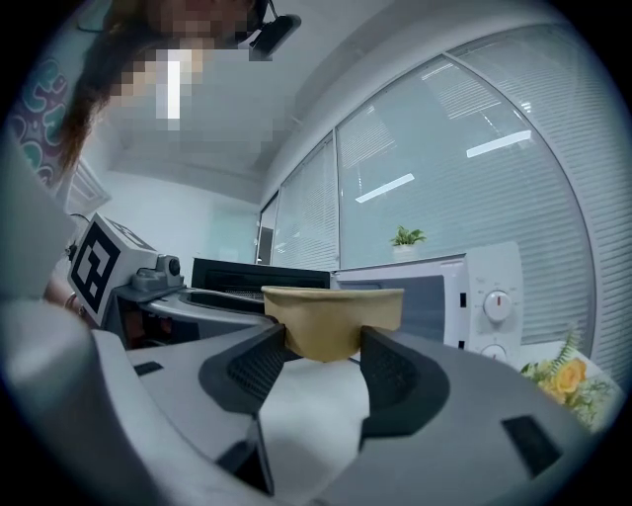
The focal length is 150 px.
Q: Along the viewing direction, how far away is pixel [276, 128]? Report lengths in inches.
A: 77.4in
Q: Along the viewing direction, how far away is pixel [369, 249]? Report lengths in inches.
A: 27.1in
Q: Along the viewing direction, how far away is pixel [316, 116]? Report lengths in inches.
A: 57.0in
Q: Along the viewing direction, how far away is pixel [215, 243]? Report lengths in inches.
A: 81.7in
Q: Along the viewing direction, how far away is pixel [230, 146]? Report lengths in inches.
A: 86.5in
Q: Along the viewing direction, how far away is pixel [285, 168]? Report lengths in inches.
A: 73.3in
